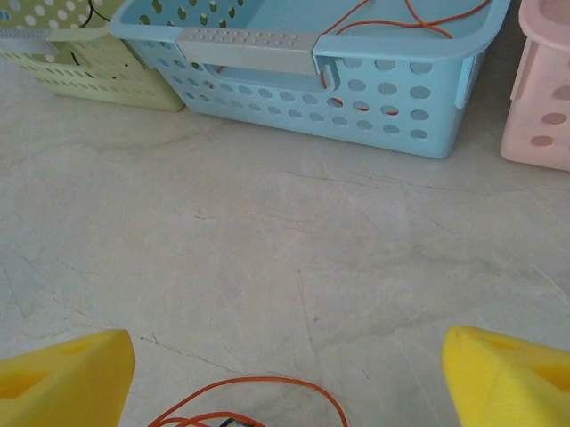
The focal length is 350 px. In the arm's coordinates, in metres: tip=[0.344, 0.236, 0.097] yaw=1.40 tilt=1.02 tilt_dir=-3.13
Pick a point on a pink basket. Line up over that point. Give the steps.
Pink basket: pixel (537, 132)
Spot straight below the gripper: (337, 377)
Offset right in the image ≈ 0.103 m
Offset up in the image ≈ 0.093 m
Image right, in the arm's axes = (cos(yaw), sin(yaw)) = (cos(1.40), sin(1.40)) = (0.170, 0.985)
Image up, in the arm's axes = (-sin(yaw), cos(yaw)) = (-0.985, 0.170)
Move = offset right × image right + offset up × image up = 0.103 × (0.170, 0.985) + 0.093 × (-0.985, 0.170) = (-0.074, 0.117) m
New position = tip + move = (0.344, 0.236) + (-0.074, 0.117) = (0.270, 0.353) m
Distance to move = √((-0.074)² + 0.117²) = 0.138 m
Lined up already (within 0.02 m)? 0.138 ≥ 0.02, so no
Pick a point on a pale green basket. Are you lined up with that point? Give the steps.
Pale green basket: pixel (82, 62)
Spot straight below the gripper: (337, 377)
Offset right in the image ≈ -0.168 m
Offset up in the image ≈ 0.220 m
Image right, in the arm's axes = (cos(yaw), sin(yaw)) = (cos(1.40), sin(1.40)) = (0.170, 0.985)
Image up, in the arm's axes = (-sin(yaw), cos(yaw)) = (-0.985, 0.170)
Move = offset right × image right + offset up × image up = -0.168 × (0.170, 0.985) + 0.220 × (-0.985, 0.170) = (-0.245, -0.128) m
New position = tip + move = (0.344, 0.236) + (-0.245, -0.128) = (0.099, 0.108) m
Distance to move = √((-0.245)² + (-0.128)²) = 0.276 m
Lined up (within 0.02 m)? 0.276 ≥ 0.02, so no
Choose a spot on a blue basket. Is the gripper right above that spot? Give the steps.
Blue basket: pixel (385, 86)
Spot straight below the gripper: (337, 377)
Offset right in the image ≈ 0.041 m
Offset up in the image ≈ 0.115 m
Image right, in the arm's axes = (cos(yaw), sin(yaw)) = (cos(1.40), sin(1.40)) = (0.170, 0.985)
Image up, in the arm's axes = (-sin(yaw), cos(yaw)) = (-0.985, 0.170)
Move = offset right × image right + offset up × image up = 0.041 × (0.170, 0.985) + 0.115 × (-0.985, 0.170) = (-0.106, 0.060) m
New position = tip + move = (0.344, 0.236) + (-0.106, 0.060) = (0.238, 0.296) m
Distance to move = √((-0.106)² + 0.060²) = 0.122 m
Lined up (within 0.02 m)? 0.122 ≥ 0.02, so no
